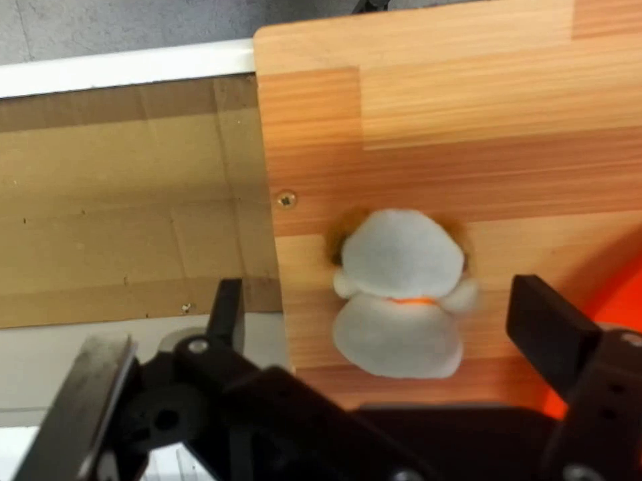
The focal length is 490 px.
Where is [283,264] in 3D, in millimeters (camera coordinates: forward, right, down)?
(198, -15, 10)

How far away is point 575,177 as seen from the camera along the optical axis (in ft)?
0.602

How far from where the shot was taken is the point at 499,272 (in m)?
0.198

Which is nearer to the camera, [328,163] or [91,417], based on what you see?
[91,417]

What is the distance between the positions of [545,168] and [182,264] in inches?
8.30

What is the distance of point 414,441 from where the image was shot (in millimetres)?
86

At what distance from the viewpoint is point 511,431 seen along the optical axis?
91 millimetres

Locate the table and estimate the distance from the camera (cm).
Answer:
[503,100], 17.4 cm

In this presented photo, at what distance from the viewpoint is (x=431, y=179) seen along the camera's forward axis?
18.5 centimetres

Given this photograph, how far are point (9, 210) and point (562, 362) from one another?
0.996ft

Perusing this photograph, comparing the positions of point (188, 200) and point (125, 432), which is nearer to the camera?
point (125, 432)

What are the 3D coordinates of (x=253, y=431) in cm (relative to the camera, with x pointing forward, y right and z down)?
(8.9, -1.2, 3.5)

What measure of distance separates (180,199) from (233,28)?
20.13 inches

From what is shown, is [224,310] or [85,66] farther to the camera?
[85,66]

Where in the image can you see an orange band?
[412,300]

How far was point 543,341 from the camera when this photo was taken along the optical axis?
143 mm

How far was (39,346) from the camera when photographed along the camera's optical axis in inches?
11.80

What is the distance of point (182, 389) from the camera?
0.108 m

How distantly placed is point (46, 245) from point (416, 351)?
0.238 meters
